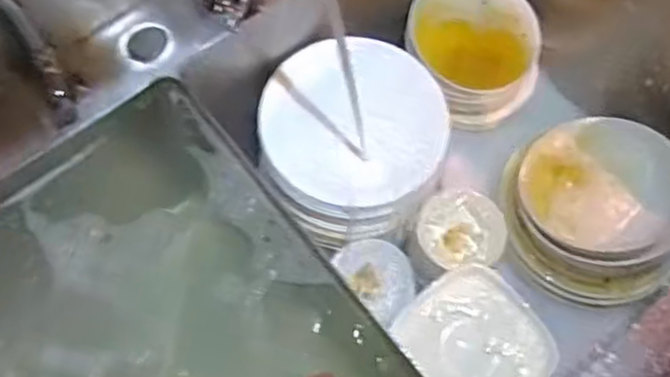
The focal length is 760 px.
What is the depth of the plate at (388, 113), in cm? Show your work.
Edge pixels: (257, 124), (450, 124)
Real span ≈ 24.0 cm
Span in the image = 450 - 257 = 193 px
Depth = focal length * real span / span in the image = 760 * 24.0 / 193 = 94.5 cm
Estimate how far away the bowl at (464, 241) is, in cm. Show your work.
Edge pixels: (410, 235), (508, 235)
Real span ≈ 12.5 cm
Span in the image = 508 - 410 = 98 px
Depth = focal length * real span / span in the image = 760 * 12.5 / 98 = 96.9 cm
